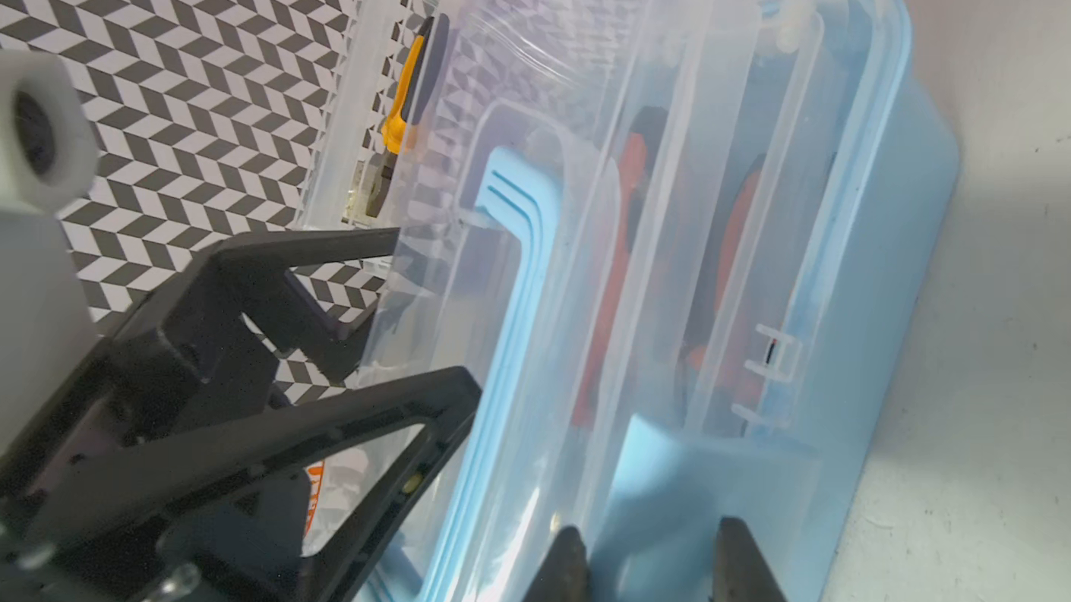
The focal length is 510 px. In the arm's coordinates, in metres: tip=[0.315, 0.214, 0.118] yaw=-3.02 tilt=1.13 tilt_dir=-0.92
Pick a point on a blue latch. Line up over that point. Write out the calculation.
Blue latch: at (681, 499)
Spot straight below the gripper: (862, 535)
Error right in the picture: about 0.015 m, ignoring height (the point only appears left of the landing spot because of the viewpoint)
Error up in the picture: about 0.008 m
Picture right, in the arm's axes = (cos(yaw), sin(yaw)) = (cos(-3.02), sin(-3.02)) = (-0.993, -0.121)
Picture up, in the arm's axes = (-sin(yaw), cos(yaw)) = (0.121, -0.993)
Move = error right * picture right + error up * picture up = 0.015 * (-0.993, -0.121) + 0.008 * (0.121, -0.993) = (-0.014, -0.010) m
New position = tip + move = (0.315, 0.214) + (-0.014, -0.010) = (0.301, 0.204) m
Distance to move = sqrt((-0.014)^2 + (-0.010)^2) = 0.017 m
Already lined up (within 0.02 m)? 0.017 < 0.02, so yes
